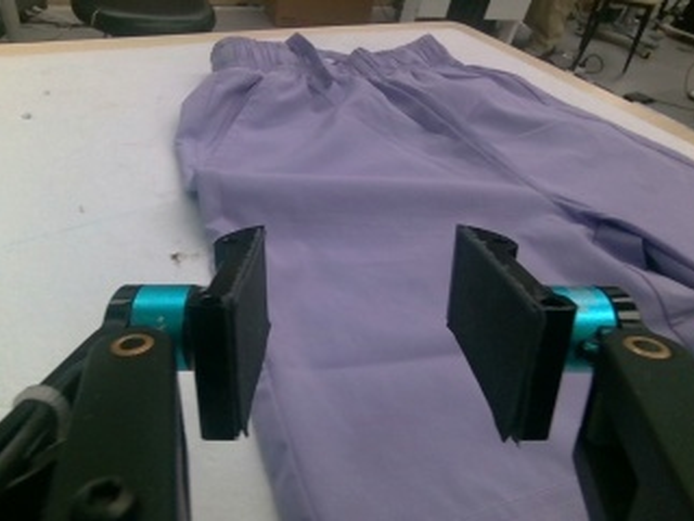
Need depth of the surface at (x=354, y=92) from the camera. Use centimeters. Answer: 38.2
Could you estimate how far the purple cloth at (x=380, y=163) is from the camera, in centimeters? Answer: 31.2
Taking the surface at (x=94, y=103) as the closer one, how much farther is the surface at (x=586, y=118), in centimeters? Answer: 13.0
